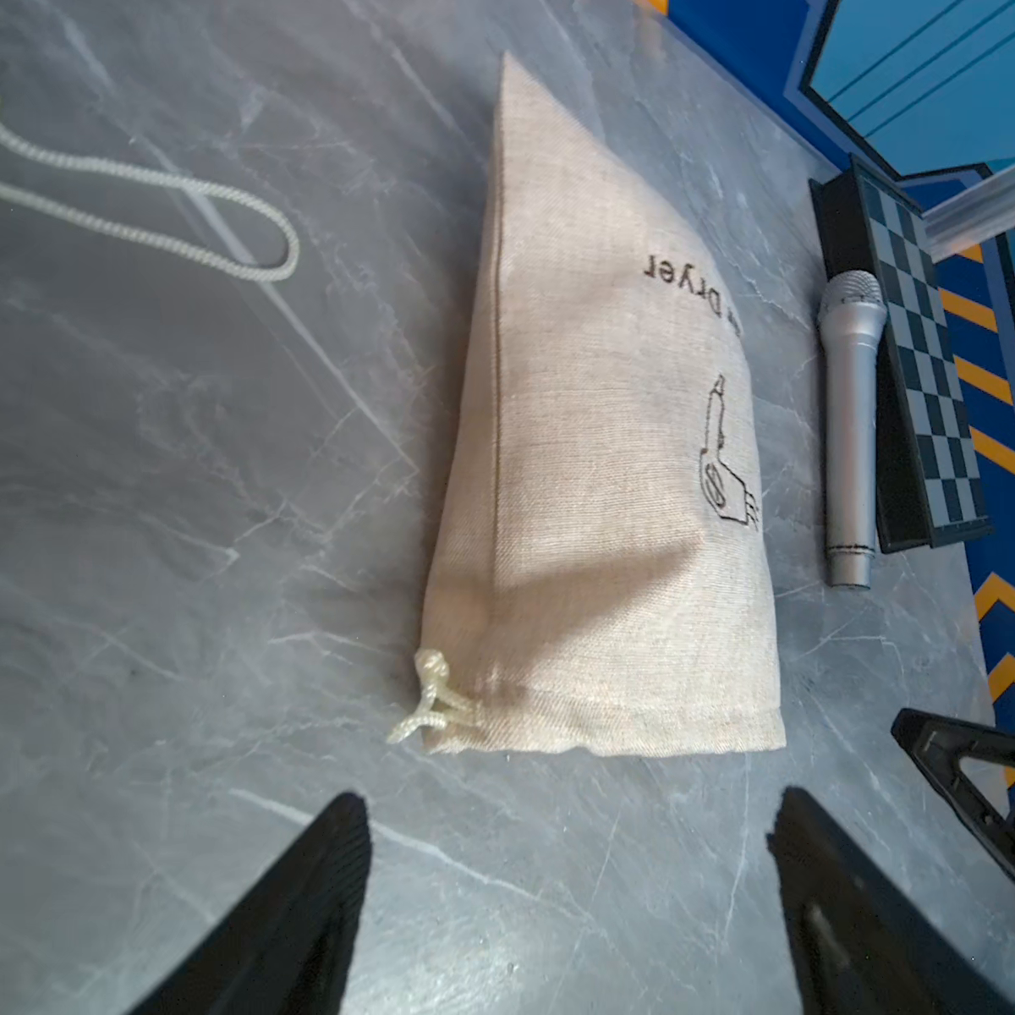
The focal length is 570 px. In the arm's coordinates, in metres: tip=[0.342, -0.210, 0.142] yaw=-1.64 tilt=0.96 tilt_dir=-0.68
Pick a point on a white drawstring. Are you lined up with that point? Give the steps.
White drawstring: at (157, 241)
Spot straight below the gripper: (331, 743)
Error right in the picture ≈ -0.071 m
Error up in the picture ≈ 0.144 m
Picture right, in the arm's axes = (cos(yaw), sin(yaw)) = (cos(-1.64), sin(-1.64)) = (-0.069, -0.998)
Picture up, in the arm's axes = (-sin(yaw), cos(yaw)) = (0.998, -0.069)
Move = error right × picture right + error up × picture up = -0.071 × (-0.069, -0.998) + 0.144 × (0.998, -0.069) = (0.149, 0.061) m
Goal = tip + move = (0.342, -0.210) + (0.149, 0.061) = (0.491, -0.149) m
Distance to move = √(0.149² + 0.061²) = 0.161 m
Lined up (within 0.02 m)? 0.161 ≥ 0.02, so no
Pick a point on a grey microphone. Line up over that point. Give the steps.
Grey microphone: at (847, 421)
Spot straight below the gripper: (331, 743)
Error right in the picture ≈ 0.337 m
Error up in the picture ≈ 0.185 m
Picture right, in the arm's axes = (cos(yaw), sin(yaw)) = (cos(-1.64), sin(-1.64)) = (-0.069, -0.998)
Picture up, in the arm's axes = (-sin(yaw), cos(yaw)) = (0.998, -0.069)
Move = error right × picture right + error up × picture up = 0.337 × (-0.069, -0.998) + 0.185 × (0.998, -0.069) = (0.161, -0.349) m
Goal = tip + move = (0.342, -0.210) + (0.161, -0.349) = (0.503, -0.559) m
Distance to move = √(0.161² + (-0.349)²) = 0.384 m
Lined up to begin with (within 0.02 m)? 0.384 ≥ 0.02, so no
